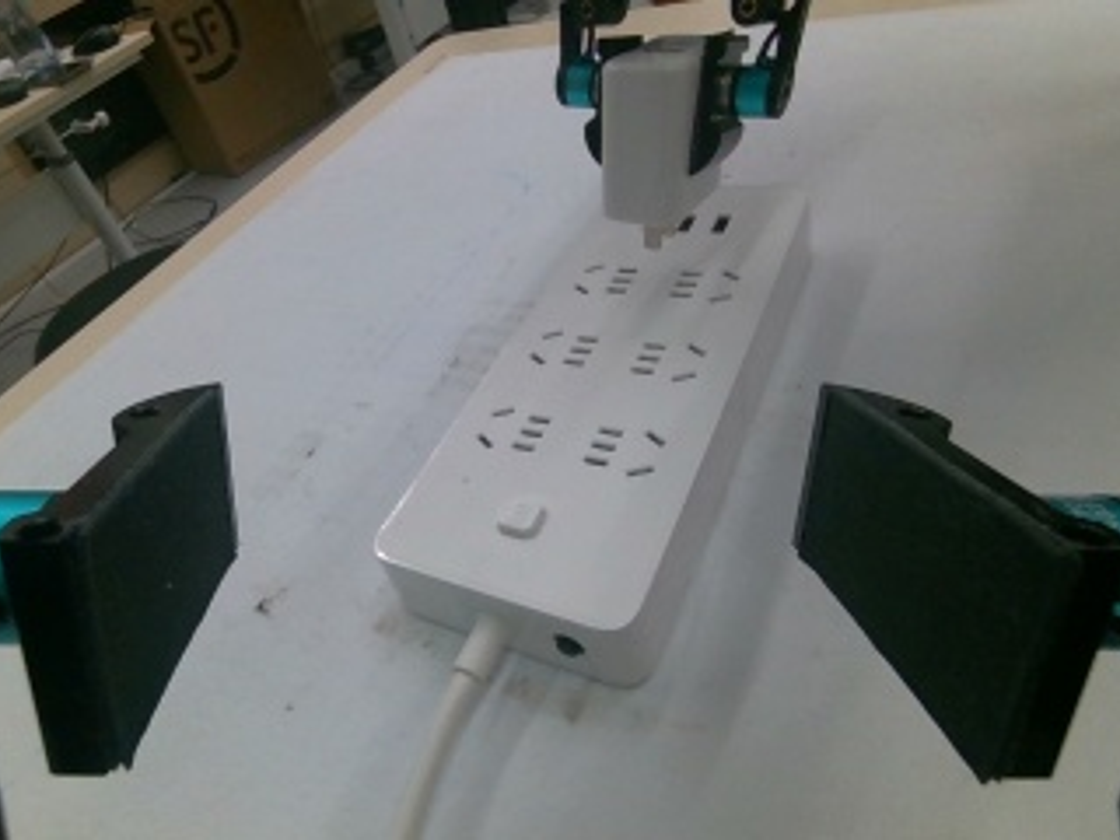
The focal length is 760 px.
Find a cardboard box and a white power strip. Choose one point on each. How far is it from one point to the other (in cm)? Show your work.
Cardboard box: at (232, 75), depth: about 241.9 cm
White power strip: at (554, 516), depth: about 22.5 cm
Gap in the image plane: about 134.3 cm
Depth gap = 241.9 - 22.5 = 219.4 cm
Total distance = sqrt(gap in the image plane^2 + depth gap^2) = sqrt(134.3^2 + 219.4^2) = 257.2 cm
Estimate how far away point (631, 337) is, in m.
0.273
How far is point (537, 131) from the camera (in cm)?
49.3
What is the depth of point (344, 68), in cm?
283.9
